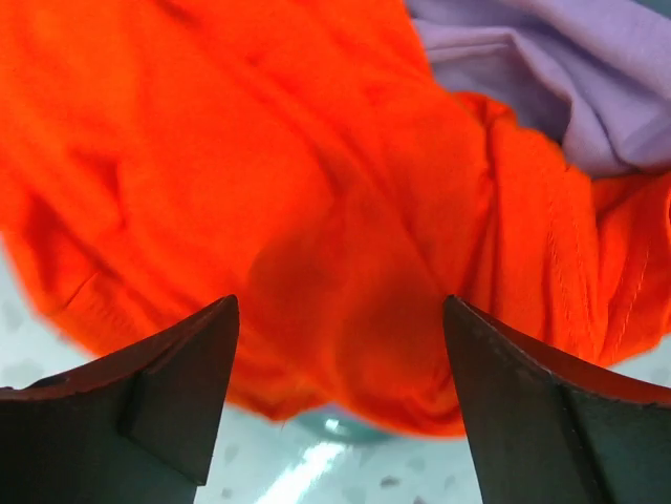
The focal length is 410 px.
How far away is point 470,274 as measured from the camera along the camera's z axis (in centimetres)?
15.7

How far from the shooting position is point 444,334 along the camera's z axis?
155mm

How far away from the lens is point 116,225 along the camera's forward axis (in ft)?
0.516

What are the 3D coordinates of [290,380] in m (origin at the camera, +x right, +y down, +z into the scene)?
(-0.021, 0.049, 0.165)

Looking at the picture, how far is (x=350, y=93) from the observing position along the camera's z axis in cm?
14.8

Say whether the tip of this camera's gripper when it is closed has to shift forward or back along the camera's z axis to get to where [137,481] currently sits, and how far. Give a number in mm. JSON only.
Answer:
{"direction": "back", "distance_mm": 72}

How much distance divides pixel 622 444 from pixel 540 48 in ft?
0.443

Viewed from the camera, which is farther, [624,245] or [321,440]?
[321,440]

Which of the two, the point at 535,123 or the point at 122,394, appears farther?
the point at 535,123

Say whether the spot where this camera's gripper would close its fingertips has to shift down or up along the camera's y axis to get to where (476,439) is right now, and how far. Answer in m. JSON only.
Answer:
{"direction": "down", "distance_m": 0.032}

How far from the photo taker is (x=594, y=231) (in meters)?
0.151

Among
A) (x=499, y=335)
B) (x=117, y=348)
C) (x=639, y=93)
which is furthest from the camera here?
(x=117, y=348)

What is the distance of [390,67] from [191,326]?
4.34 inches

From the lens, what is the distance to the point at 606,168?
0.503 ft

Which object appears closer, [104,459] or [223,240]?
[104,459]

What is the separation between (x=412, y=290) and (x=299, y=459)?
11.9 centimetres

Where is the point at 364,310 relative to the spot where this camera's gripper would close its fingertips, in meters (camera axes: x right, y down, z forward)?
(0.009, 0.001, 0.003)

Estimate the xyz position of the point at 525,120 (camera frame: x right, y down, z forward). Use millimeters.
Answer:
(72, -55, 163)

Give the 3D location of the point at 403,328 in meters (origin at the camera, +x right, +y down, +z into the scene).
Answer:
(0.022, 0.026, 0.155)

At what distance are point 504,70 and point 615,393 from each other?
5.15 inches

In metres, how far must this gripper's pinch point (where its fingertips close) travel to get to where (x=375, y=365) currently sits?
0.027

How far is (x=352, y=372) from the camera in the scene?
155mm

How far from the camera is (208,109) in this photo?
0.148 metres

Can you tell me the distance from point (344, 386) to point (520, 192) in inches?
3.79

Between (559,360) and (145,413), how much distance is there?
0.086 metres

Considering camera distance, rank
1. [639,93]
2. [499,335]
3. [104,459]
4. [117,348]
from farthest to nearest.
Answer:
[117,348], [639,93], [499,335], [104,459]

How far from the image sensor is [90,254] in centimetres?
16.3
